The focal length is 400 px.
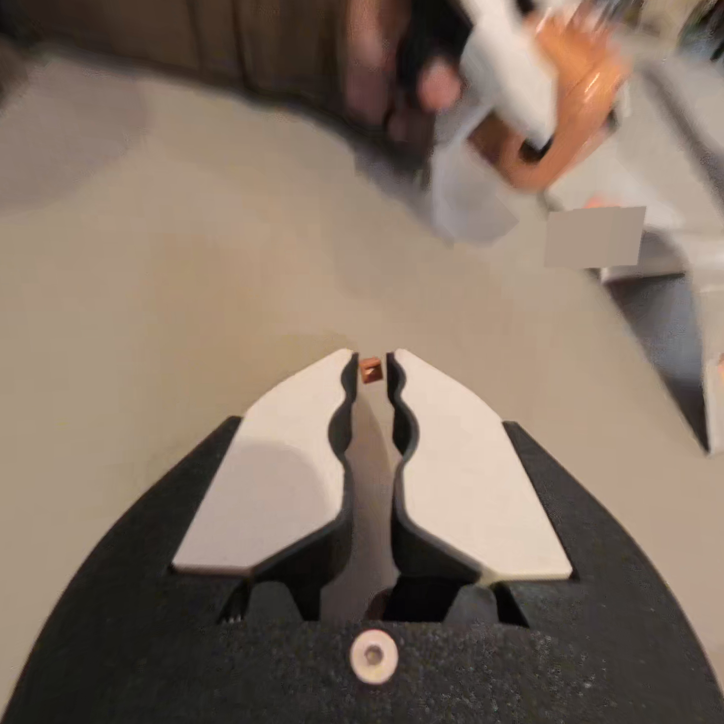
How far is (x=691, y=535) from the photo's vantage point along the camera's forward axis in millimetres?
191

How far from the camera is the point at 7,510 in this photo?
14.0cm

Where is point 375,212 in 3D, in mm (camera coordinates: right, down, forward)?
(9, -97, 264)

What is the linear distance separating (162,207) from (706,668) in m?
0.27

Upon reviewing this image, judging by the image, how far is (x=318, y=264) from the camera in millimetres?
230

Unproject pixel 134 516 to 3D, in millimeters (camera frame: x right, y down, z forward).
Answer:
(-41, 28, 71)

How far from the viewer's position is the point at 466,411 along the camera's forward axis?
9.8 cm

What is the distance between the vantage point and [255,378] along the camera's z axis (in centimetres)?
18.6

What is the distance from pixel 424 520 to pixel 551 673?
2.8cm

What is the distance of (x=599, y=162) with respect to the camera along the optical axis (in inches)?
14.18

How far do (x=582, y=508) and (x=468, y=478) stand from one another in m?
0.02

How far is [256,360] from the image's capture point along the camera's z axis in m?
0.19

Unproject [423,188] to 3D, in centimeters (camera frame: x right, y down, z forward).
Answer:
(4.5, -12.4, 28.9)

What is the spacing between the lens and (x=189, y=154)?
0.25m

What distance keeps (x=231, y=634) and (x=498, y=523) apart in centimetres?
4.6

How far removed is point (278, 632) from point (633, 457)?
225 millimetres

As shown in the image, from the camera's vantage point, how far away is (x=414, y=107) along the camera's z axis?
25.7 centimetres
